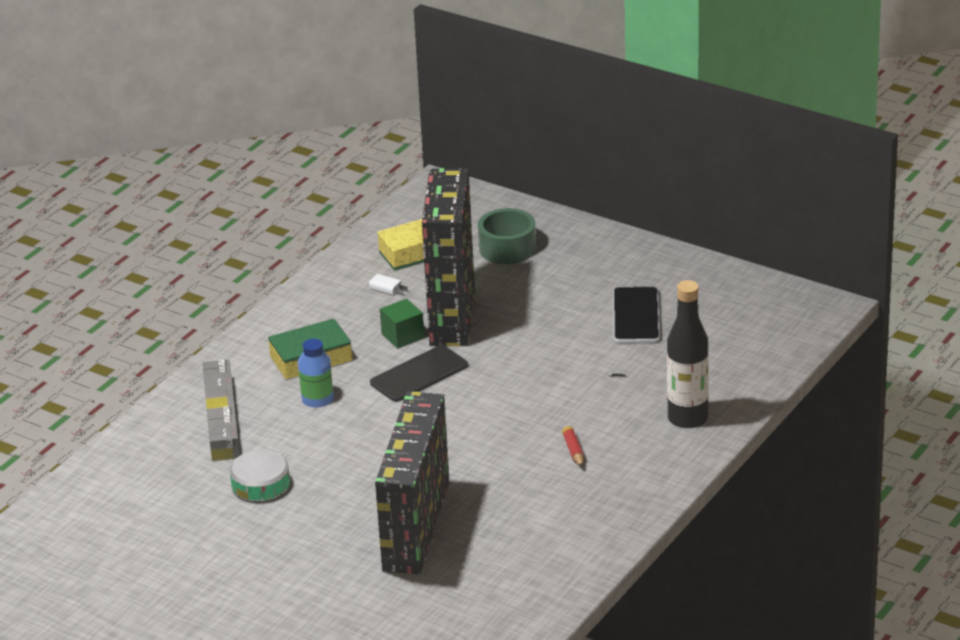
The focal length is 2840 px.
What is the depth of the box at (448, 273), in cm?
434.8
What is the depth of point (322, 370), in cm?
421.0
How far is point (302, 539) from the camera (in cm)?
398.4
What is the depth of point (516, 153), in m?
4.686
